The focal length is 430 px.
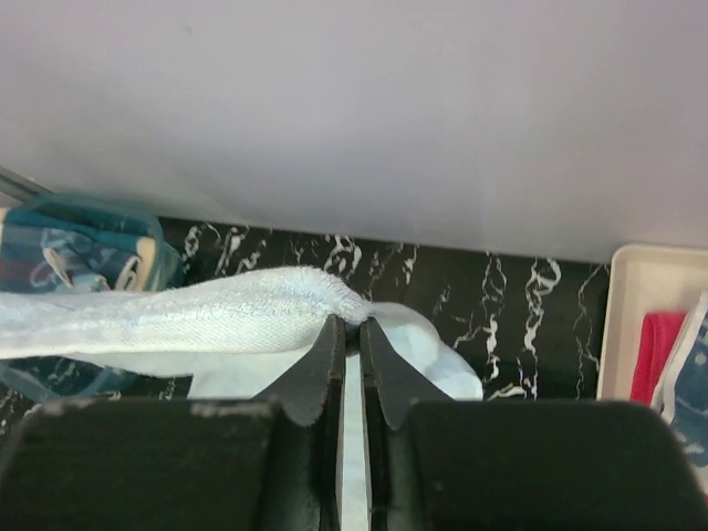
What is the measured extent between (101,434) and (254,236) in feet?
1.769

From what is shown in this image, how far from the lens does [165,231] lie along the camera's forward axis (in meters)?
0.624

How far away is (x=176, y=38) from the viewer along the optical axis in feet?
0.831

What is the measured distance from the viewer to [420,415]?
0.040 meters

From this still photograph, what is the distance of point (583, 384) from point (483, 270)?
0.134 meters

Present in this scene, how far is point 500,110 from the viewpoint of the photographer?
0.240 m

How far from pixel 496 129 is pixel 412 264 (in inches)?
8.60

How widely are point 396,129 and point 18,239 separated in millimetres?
612

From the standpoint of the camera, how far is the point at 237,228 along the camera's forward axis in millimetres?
574

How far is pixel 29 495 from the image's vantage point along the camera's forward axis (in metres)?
0.030

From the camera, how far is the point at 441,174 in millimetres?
320

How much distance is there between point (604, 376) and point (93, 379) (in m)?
0.593

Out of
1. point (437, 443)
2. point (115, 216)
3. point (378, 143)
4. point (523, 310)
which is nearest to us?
point (437, 443)

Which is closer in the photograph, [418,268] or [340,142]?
[340,142]

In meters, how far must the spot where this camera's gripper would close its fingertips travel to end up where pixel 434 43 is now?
0.147

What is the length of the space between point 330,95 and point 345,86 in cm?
1.5

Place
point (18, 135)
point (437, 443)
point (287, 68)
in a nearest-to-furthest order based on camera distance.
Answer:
point (437, 443), point (287, 68), point (18, 135)

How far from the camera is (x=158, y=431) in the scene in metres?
0.033

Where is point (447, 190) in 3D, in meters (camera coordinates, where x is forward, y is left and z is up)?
(0.342, -0.070, 0.063)

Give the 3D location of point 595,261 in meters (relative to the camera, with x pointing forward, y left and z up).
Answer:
(0.390, -0.215, 0.008)

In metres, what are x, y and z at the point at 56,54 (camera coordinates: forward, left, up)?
(0.303, 0.213, 0.153)

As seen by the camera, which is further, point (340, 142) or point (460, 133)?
point (340, 142)

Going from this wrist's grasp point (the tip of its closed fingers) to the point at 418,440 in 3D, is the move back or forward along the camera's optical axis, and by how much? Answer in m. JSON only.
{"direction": "back", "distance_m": 0.107}

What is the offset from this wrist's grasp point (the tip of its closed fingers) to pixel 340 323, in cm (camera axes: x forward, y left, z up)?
(-1.3, 0.4, 0.3)

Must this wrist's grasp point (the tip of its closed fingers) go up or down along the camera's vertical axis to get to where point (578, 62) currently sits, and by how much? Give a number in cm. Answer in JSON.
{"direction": "up", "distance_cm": 11.5}

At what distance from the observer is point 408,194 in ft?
1.199

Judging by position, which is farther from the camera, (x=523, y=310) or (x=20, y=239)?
(x=20, y=239)
